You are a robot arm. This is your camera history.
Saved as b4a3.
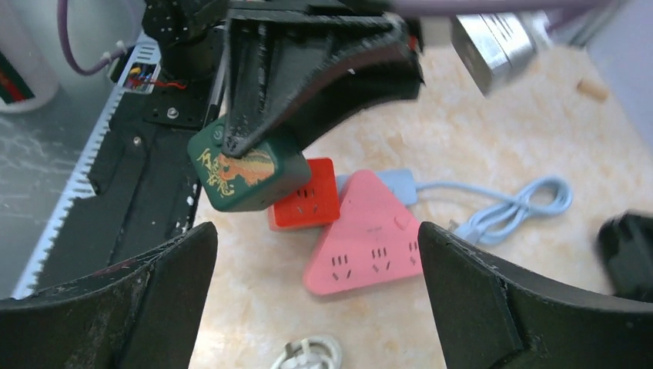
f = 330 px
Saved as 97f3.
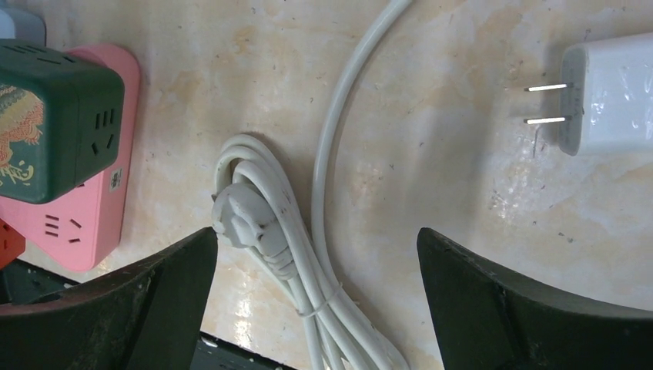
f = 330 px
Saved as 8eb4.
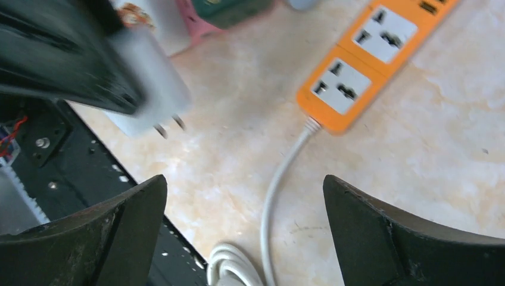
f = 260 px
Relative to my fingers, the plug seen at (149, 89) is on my left.
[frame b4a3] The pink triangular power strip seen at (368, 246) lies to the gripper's right.
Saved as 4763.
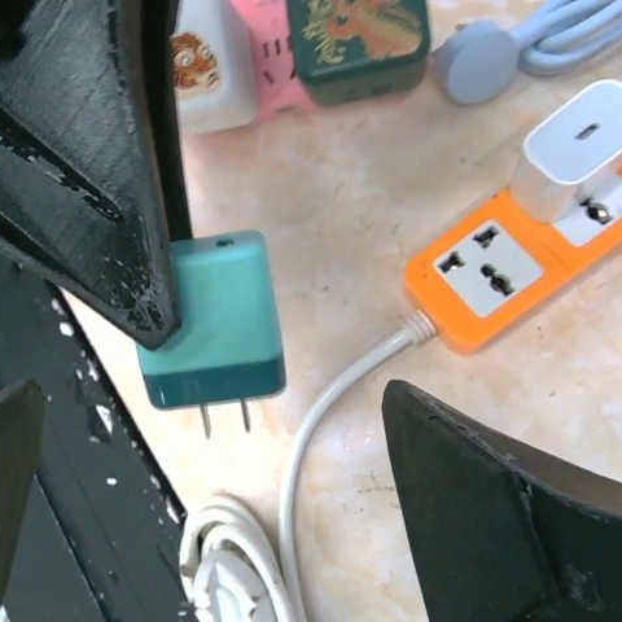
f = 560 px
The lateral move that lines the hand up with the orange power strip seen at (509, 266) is 13 centimetres right.
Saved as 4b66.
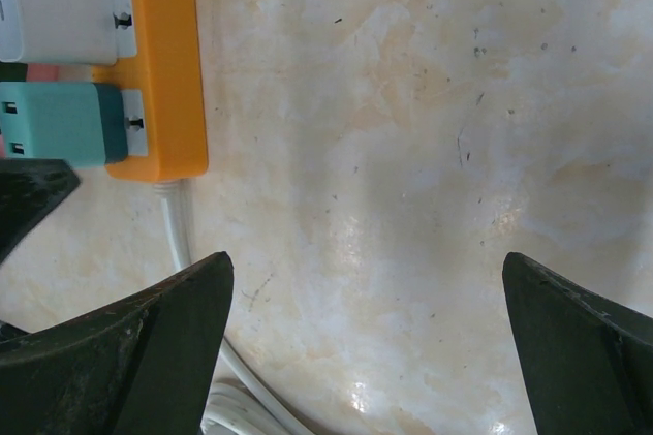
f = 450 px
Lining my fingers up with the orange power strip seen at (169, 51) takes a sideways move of 10 centimetres left.
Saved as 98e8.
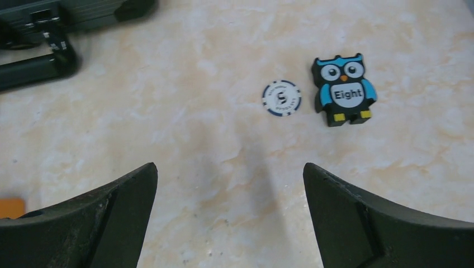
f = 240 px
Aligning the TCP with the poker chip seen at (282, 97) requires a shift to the right.
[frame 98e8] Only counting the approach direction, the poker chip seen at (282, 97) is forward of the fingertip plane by 11 centimetres.
